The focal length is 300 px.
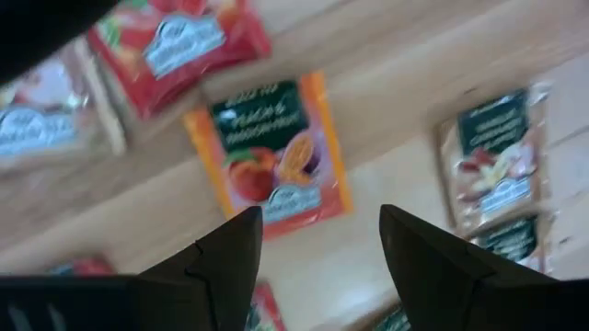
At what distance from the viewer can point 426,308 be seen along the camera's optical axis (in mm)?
77

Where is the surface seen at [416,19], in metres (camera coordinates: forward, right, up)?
(0.140, 0.057, 0.071)

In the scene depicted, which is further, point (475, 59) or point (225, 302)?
point (475, 59)

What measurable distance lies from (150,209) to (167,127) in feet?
0.140

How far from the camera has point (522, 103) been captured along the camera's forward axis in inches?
6.37

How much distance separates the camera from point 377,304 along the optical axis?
194 mm

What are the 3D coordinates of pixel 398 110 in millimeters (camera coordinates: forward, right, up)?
(153, 53, 30)

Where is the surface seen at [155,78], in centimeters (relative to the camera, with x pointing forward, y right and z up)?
(12.7, -6.0, 3.8)

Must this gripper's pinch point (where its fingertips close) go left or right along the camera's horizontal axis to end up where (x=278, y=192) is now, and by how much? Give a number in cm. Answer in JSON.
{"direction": "left", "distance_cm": 1.9}

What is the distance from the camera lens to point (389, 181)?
0.166m

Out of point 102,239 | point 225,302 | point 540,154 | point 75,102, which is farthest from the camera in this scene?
point 540,154

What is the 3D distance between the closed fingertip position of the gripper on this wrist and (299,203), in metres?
0.050

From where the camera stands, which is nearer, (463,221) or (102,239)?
(102,239)

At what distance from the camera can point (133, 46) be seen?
0.121 m

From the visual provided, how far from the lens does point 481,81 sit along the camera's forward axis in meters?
0.156

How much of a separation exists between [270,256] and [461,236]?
4.74 inches

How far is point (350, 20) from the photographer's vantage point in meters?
0.135

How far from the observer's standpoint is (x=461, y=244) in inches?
2.88

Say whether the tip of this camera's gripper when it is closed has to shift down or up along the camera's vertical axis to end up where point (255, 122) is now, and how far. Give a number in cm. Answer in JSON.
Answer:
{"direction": "up", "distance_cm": 4.1}

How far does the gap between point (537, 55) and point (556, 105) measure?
0.034 meters

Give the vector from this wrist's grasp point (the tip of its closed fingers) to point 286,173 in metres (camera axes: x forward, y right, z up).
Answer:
(0.041, -0.015, 0.017)

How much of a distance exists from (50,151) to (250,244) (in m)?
0.108

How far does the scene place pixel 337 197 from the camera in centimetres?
16.0

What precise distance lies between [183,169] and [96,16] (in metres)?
0.071

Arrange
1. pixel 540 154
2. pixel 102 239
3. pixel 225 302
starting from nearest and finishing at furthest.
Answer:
pixel 225 302, pixel 102 239, pixel 540 154

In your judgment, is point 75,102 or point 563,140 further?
point 563,140
